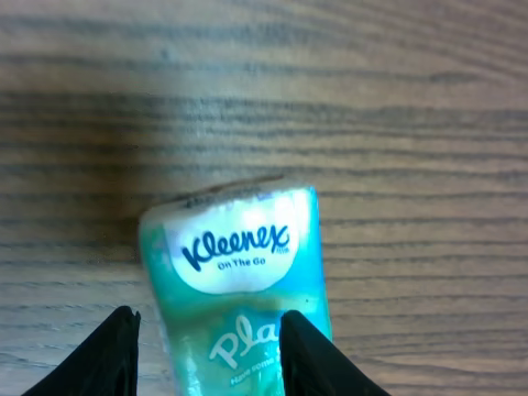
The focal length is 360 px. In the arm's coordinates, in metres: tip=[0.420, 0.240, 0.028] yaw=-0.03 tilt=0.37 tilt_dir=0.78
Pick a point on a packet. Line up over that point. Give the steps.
Packet: pixel (230, 240)
Spot straight below the gripper: (205, 301)
Gap right in the image ≈ 0.008 m
Gap up in the image ≈ 0.018 m
Image right, in the arm's axes = (cos(yaw), sin(yaw)) = (cos(-0.03), sin(-0.03)) = (1.000, -0.030)
Image up, in the arm's axes = (-sin(yaw), cos(yaw)) = (0.030, 1.000)
Move = gap right * image right + gap up * image up = 0.008 * (1.000, -0.030) + 0.018 * (0.030, 1.000) = (0.009, 0.018) m
New position = tip + move = (0.420, 0.240) + (0.009, 0.018) = (0.429, 0.258) m
Length of the move = sqrt(0.009^2 + 0.018^2) = 0.02012 m
Lined up to begin with (within 0.02 m)? 0.02012 >= 0.02, so no
